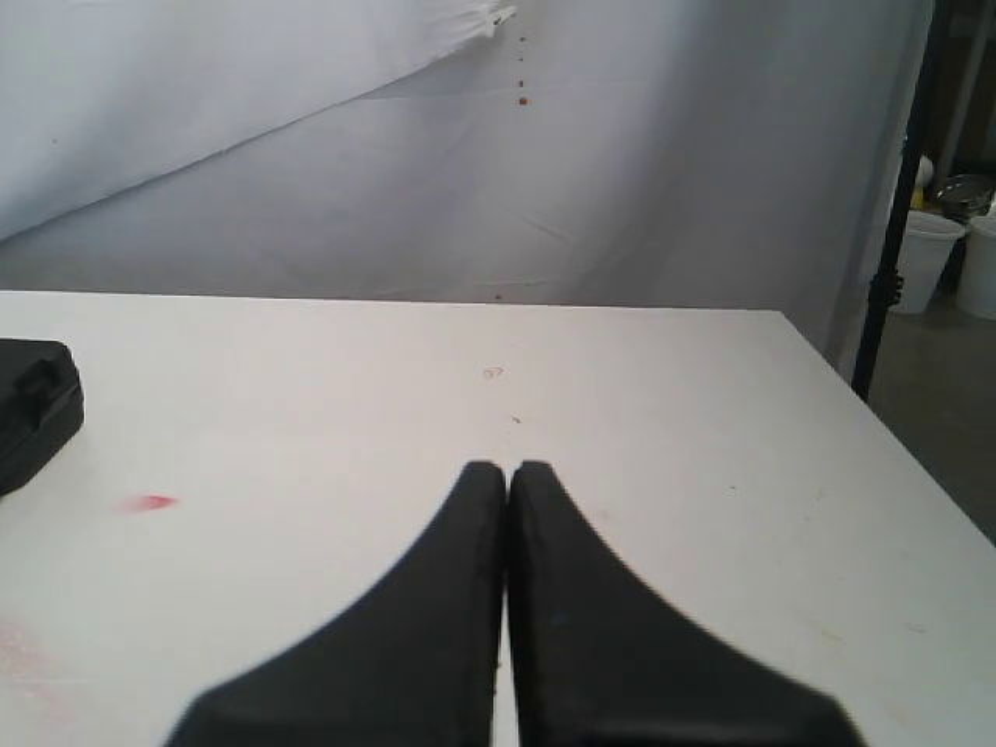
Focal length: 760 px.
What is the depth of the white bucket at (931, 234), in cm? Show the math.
Actual size ≈ 34.9 cm
Edges: (917, 313), (937, 217)
Size in the image = √((937 − 917)² + (313 − 217)²) = 98 px
Depth = focal length × actual size ÷ size in the image = 760 × 34.9 ÷ 98 = 270.7 cm
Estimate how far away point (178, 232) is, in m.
0.95
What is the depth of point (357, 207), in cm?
95.9
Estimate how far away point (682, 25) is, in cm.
89.4
